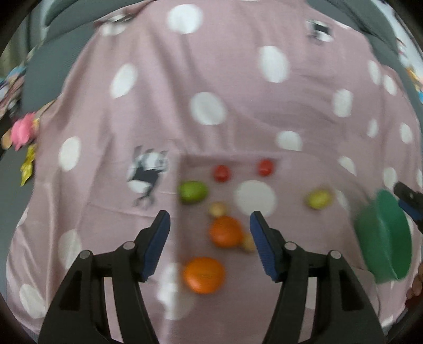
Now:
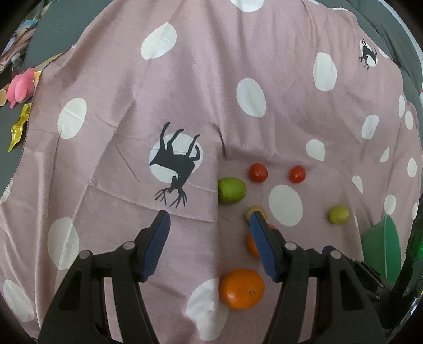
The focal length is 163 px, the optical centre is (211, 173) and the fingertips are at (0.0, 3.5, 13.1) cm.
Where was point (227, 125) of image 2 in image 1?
[185, 138]
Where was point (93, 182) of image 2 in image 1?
[89, 200]
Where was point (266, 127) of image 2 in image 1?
[225, 131]
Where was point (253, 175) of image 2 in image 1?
[215, 176]
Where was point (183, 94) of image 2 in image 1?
[147, 120]
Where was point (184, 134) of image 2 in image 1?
[153, 152]
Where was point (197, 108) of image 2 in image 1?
[159, 129]
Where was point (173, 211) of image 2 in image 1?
[147, 214]
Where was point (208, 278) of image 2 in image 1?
[170, 263]
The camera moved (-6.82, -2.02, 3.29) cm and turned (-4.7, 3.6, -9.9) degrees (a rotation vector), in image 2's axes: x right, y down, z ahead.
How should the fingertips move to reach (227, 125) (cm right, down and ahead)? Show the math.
Match in image 1: (185, 138)
Lens distortion: small
With the camera's turn undone = (185, 138) rotated by (4.7, -3.6, 9.9) degrees = (182, 118)
Shift in x = 182 - 227 = -45 px
Pixels from centre = 182 - 211 = -29 px
Depth = (focal length · move right - pixels from centre · move ahead) / shift = (163 · (-6.82) - (-29) · 3.29) / (-45) = (-1111.66 - (-95.41)) / (-45) = -1016.25 / (-45) = 22.6 cm
Right of the camera ≈ 2.2 cm
Down from the camera ≈ -6.9 cm
From the fingertips = (right, down, depth) - fingertips = (2.2, -6.9, 22.6) - (0.0, 3.5, 13.1) = (2.2, -10.4, 9.5) cm
Would the fingertips close on that exact spot? no
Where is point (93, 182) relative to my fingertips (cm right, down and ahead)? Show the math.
Match in image 1: (89, 200)
Lens distortion: too large to triangulate
Depth ≈ 16.3 cm
Right of the camera ≈ -14.7 cm
Down from the camera ≈ 1.2 cm
From the fingertips = (right, down, depth) - fingertips = (-14.7, 1.2, 16.3) - (0.0, 3.5, 13.1) = (-14.7, -2.3, 3.2) cm
Would the fingertips close on that exact spot? no
